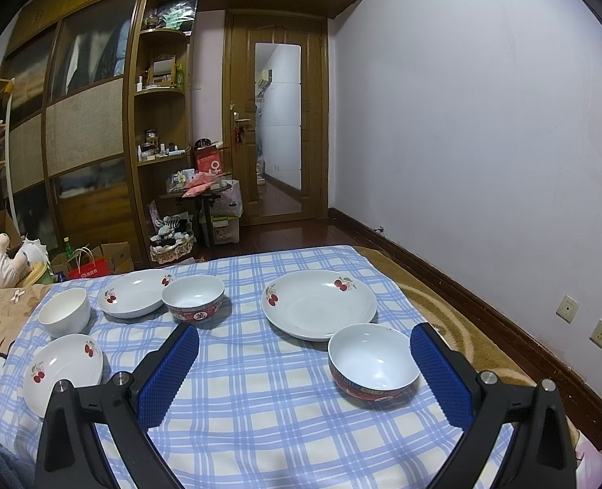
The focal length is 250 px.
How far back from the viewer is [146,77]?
1.14 meters

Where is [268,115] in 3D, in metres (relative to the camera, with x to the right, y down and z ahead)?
(-0.271, -1.081, 1.899)

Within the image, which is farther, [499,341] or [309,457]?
[499,341]

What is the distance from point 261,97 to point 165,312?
1.95m

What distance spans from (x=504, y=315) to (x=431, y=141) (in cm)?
93.4

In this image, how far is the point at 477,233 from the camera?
942 mm

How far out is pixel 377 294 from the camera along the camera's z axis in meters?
0.45

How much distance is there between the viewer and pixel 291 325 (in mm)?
370

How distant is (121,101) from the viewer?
990 mm

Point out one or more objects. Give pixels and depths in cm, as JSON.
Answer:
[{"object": "large cherry plate", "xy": [319, 304], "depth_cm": 42.3}, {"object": "red-patterned bowl", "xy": [373, 365], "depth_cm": 28.9}]

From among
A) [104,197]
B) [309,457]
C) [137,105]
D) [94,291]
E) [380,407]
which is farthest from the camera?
[104,197]

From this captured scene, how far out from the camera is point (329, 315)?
39.5 centimetres

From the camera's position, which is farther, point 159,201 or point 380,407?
point 159,201

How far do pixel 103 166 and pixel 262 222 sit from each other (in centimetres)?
141.9

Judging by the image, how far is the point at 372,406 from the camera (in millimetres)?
232

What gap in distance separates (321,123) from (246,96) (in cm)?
68.8

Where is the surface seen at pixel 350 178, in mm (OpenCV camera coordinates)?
(406, -547, 1992)

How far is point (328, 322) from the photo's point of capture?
0.38 metres
